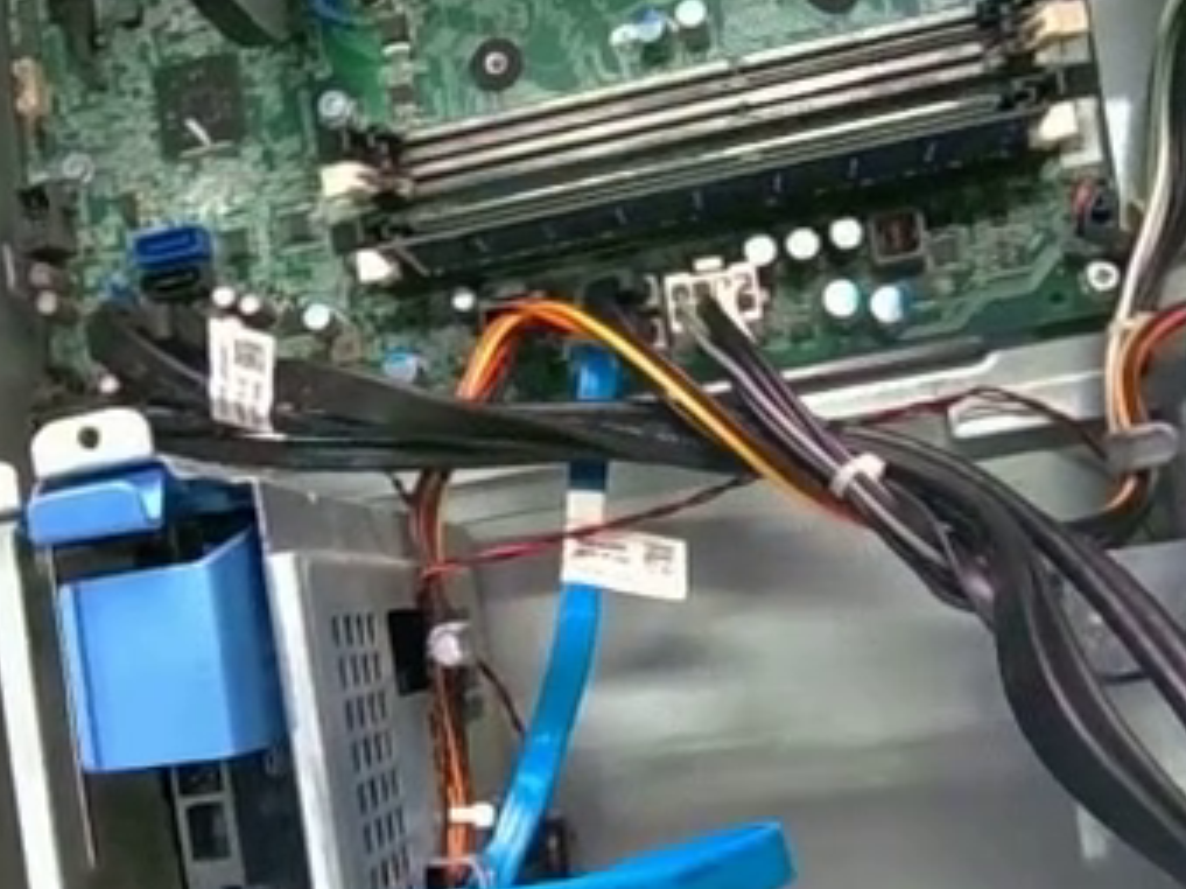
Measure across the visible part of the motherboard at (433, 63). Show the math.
Actual span ≈ 24.6 cm
Endpoints: (10, 72), (1088, 50)
Span in pixels = sqrt((1088 - 10)^2 + (72 - 50)^2) = 1078 px
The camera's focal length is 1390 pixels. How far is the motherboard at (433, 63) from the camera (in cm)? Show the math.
Depth = focal length * actual span / span in pixels = 1390 * 24.6 / 1078 = 31.7 cm
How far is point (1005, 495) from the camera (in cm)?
23.8
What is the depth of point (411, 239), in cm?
29.2
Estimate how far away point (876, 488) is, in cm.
24.2
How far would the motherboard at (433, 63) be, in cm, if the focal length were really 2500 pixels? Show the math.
Depth = focal length * actual span / span in pixels = 2500 * 24.6 / 1078 = 57.1 cm
